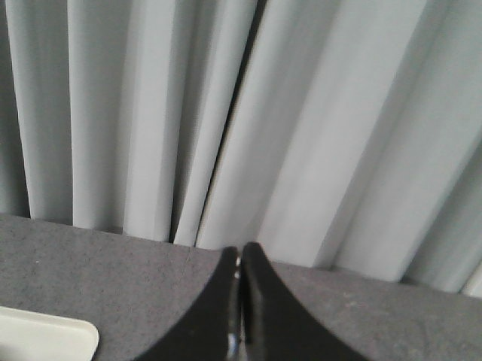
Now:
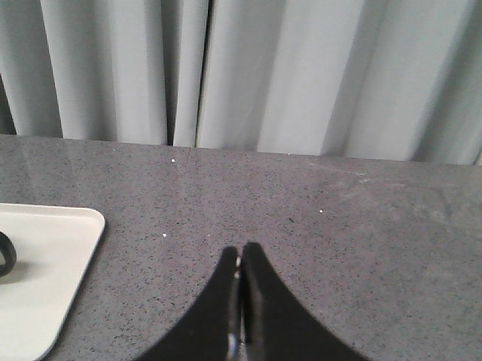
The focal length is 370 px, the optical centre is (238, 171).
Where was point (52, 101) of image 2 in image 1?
[67, 190]
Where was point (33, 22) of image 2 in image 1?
[61, 126]
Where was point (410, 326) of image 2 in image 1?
out of view
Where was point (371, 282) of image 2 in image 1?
out of view
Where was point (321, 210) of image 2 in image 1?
hidden
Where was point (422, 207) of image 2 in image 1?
[402, 344]
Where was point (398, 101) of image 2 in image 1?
[389, 228]
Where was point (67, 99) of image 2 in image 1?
[82, 195]
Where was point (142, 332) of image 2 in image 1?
out of view
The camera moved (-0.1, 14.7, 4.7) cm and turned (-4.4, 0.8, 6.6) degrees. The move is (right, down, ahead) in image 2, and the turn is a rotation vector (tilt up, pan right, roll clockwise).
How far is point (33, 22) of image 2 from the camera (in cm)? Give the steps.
Match in image 1: (61, 126)
Lens distortion: small
Corrected for the turn = (61, 126) rotated by (4.4, -0.8, -6.6) degrees = (47, 118)
Parallax in y = 118 - 22 = 96 px
Pixels from centre = 118 - 171 = -53 px
Depth = (focal length × move down - pixels from centre × move ahead) / parallax = (370 × 14.7 - (-53) × 4.7) / 96 = (5439 - (-249.1)) / 96 = 5688.1 / 96 = 59.3 cm
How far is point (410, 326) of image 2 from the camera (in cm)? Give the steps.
Match in image 1: out of view, so can't triangulate
Depth by eye ≈ 41.0 cm
